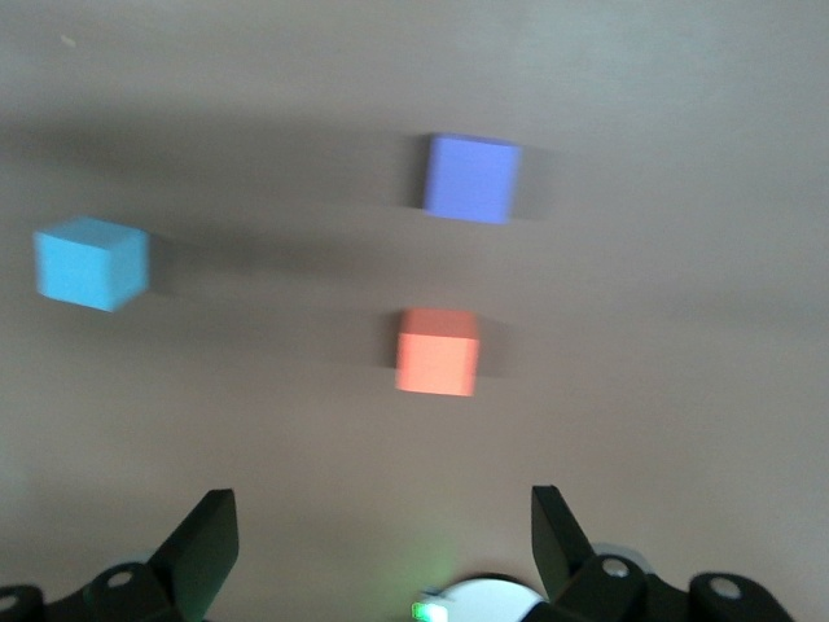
Which way should I slide the crop box to centre the blue block at (93, 262), left or right? left
Scanning the photo from right to left, which object comes up first: the orange block at (438, 337) or the blue block at (93, 262)? the orange block
